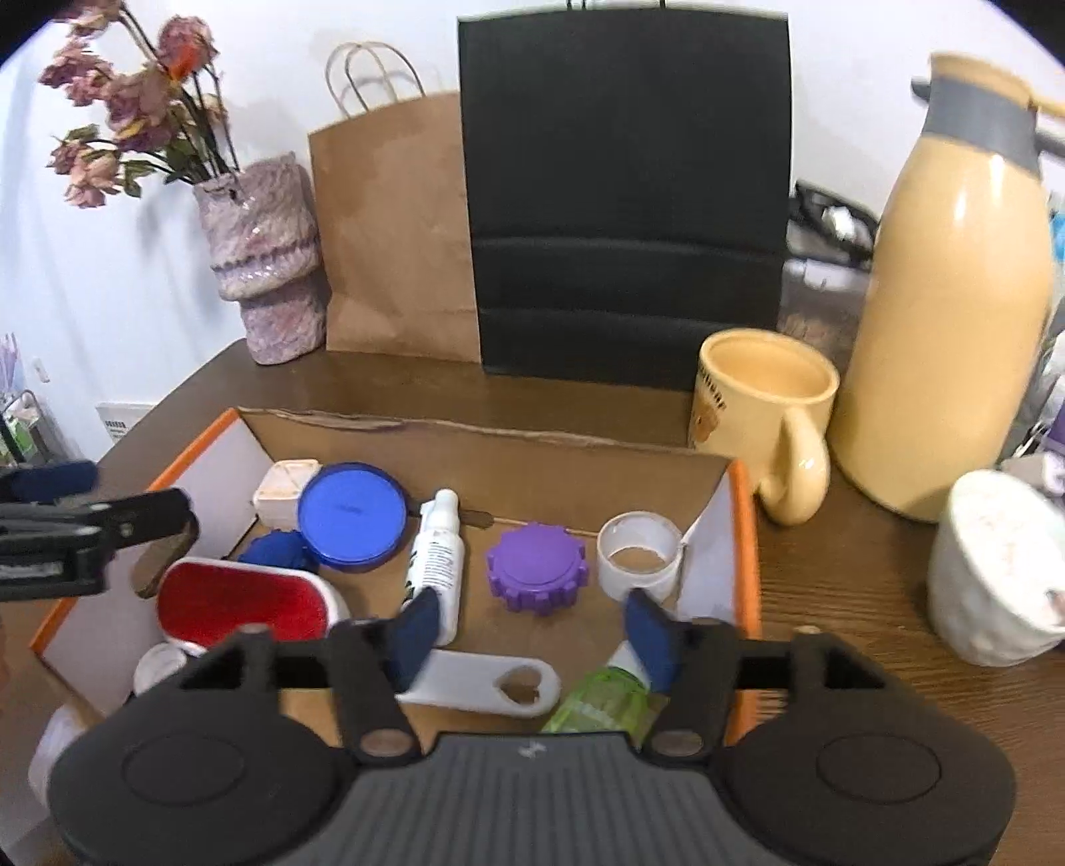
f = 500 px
Operator: In a mirror-image copy of this picture, where would the yellow mug be relative to the green bottle near (603, 700): right or left?
A. right
B. left
Robot: B
Operator: If objects were handed over in order from the top of the image to the bottom, which of the green bottle near (603, 700) or the yellow mug would be handed over last?
A. the green bottle
B. the yellow mug
Robot: A
Operator: If the camera image were flipped horizontally, on which side of the blue round lid would the purple gear-shaped cap near (536, 567) appear, right or left?
A. left
B. right
Robot: A
Operator: Going sideways from the right border of the picture to the white charger block near (285, 490), would the path cross the yellow mug's horizontal position?
A. yes
B. no
Robot: A
Operator: A caption banner slides in from one edge of the photo. From which edge, top or bottom, must it come to cover the white tape roll before the yellow mug?
A. bottom
B. top
Robot: A
